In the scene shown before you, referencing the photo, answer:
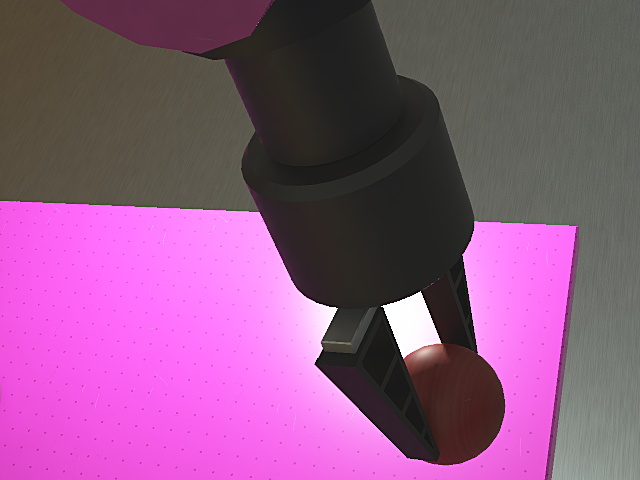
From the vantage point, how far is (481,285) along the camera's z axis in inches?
36.19

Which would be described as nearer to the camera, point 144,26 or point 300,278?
point 144,26

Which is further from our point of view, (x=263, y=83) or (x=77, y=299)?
(x=77, y=299)

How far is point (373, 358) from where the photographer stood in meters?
0.439

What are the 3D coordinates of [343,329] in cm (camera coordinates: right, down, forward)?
(0.9, 3.5, 41.4)

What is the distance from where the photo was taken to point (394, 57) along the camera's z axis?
215.7 cm

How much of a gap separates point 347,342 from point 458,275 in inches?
4.19

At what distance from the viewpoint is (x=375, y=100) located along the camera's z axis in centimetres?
37.8

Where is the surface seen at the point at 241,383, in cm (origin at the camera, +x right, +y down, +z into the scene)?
(-6.7, 12.2, 90.9)

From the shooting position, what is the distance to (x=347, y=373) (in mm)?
412

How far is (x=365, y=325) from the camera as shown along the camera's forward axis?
41.6 cm

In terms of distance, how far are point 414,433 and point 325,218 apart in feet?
0.393

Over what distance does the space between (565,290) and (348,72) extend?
57.4cm

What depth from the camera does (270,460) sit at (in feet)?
2.807

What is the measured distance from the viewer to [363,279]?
403 mm

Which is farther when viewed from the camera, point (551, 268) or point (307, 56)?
point (551, 268)

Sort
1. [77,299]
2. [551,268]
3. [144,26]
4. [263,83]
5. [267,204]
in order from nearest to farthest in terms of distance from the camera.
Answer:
1. [144,26]
2. [263,83]
3. [267,204]
4. [551,268]
5. [77,299]

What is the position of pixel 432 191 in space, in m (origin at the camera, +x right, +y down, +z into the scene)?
(0.042, -0.018, 0.394)

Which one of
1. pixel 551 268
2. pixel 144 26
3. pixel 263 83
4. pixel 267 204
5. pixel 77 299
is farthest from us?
pixel 77 299

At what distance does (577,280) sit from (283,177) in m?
1.393

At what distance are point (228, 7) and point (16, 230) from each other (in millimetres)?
829

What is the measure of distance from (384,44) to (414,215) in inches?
2.48

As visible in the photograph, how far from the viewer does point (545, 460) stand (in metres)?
0.804
